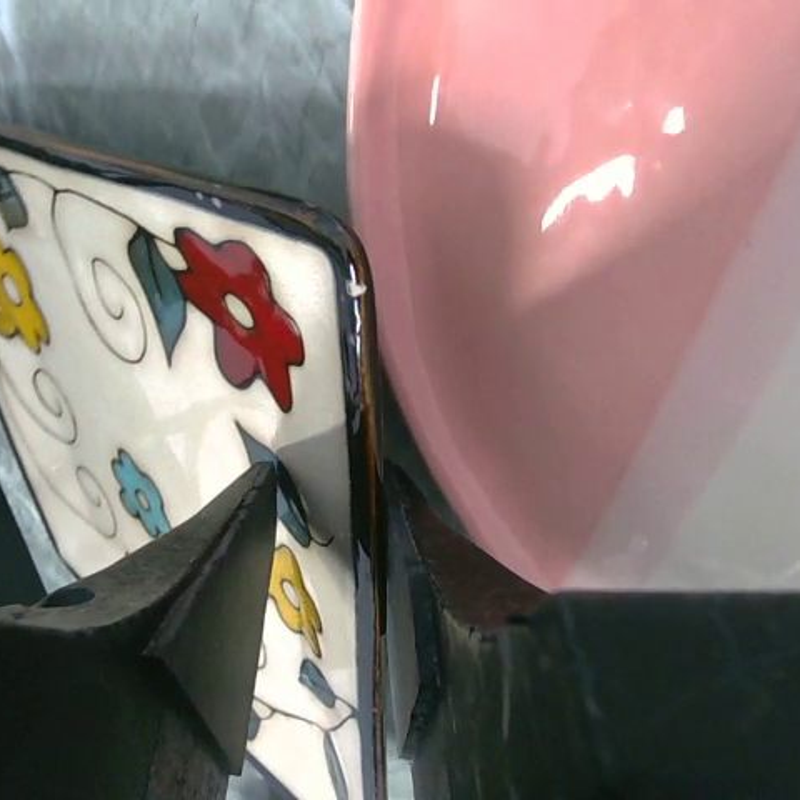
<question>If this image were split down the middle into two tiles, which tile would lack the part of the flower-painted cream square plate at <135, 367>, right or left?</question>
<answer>Right.</answer>
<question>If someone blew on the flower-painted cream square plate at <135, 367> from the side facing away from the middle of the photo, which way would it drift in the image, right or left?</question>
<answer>Right.</answer>
